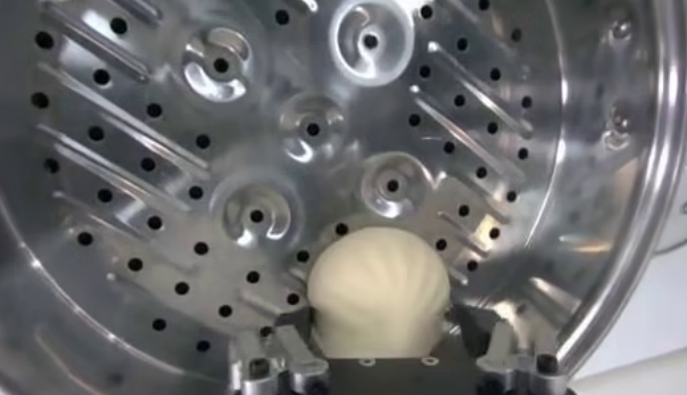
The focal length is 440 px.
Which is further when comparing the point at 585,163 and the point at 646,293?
the point at 646,293

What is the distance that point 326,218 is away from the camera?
22.8cm

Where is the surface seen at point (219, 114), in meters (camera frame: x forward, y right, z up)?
(0.210, -0.058, 0.039)

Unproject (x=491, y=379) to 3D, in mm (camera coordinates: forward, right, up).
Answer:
(147, 52, -64)

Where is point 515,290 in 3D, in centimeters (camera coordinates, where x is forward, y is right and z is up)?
(23.9, 9.7, -5.3)

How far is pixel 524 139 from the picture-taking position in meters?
0.239

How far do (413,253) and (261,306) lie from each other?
85 millimetres

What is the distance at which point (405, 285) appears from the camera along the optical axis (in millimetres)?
223

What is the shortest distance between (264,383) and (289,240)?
93 millimetres

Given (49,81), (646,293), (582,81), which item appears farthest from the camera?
(646,293)

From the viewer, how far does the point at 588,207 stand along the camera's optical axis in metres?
0.217

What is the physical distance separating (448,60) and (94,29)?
16.3 centimetres

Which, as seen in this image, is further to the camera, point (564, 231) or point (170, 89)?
point (564, 231)

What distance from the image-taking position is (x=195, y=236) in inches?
8.62

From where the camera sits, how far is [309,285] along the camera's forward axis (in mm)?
235

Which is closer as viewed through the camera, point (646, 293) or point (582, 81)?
point (582, 81)

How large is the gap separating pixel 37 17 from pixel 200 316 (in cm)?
15.0

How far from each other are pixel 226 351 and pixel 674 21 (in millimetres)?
254

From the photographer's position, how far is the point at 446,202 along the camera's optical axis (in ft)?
0.773

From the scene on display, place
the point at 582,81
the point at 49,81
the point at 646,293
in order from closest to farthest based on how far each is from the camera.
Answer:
the point at 49,81
the point at 582,81
the point at 646,293

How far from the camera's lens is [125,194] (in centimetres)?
21.0

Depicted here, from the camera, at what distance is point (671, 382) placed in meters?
0.437

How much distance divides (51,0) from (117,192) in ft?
0.272
